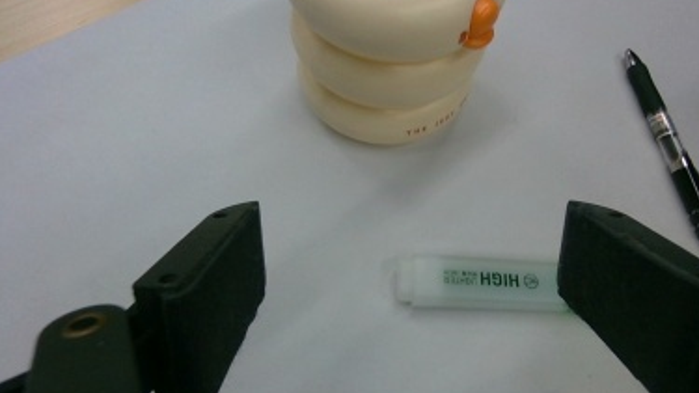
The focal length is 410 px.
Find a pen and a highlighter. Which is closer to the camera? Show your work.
Pen: pixel (673, 155), depth ≈ 24.0 cm
Highlighter: pixel (479, 284), depth ≈ 19.2 cm
Depths: 19.2 < 24.0
Closer: highlighter
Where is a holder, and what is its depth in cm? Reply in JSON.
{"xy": [396, 51], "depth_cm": 16.8}
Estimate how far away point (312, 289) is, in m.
0.199
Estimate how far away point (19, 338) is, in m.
0.180
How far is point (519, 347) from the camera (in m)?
0.193
